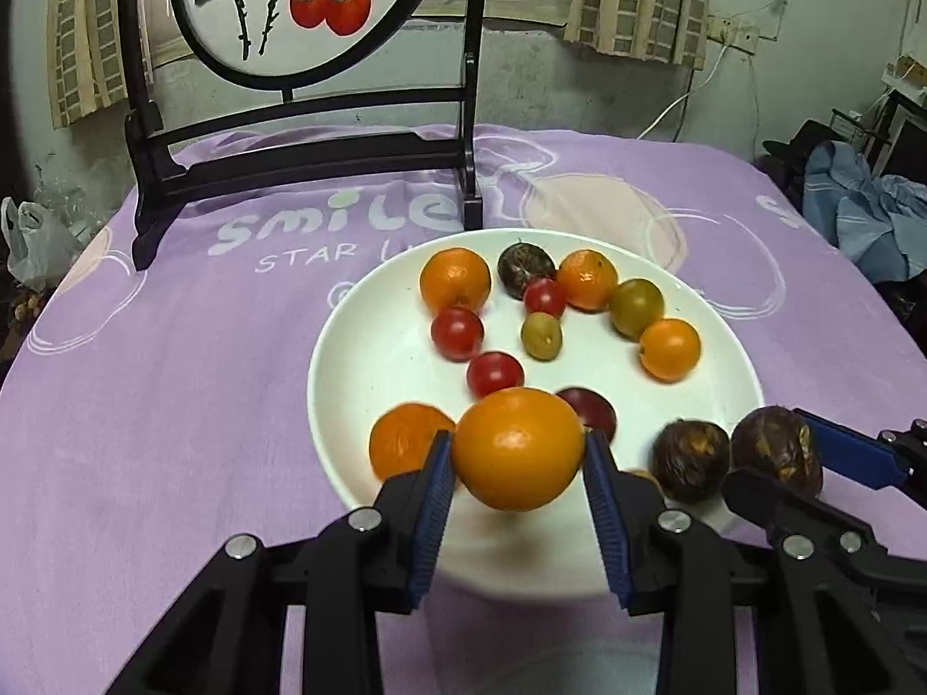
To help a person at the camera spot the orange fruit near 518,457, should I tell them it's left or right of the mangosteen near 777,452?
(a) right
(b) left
(b) left
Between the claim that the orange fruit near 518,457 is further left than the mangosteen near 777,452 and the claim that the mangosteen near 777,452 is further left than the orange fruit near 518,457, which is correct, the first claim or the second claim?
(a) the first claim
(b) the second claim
(a) the first claim
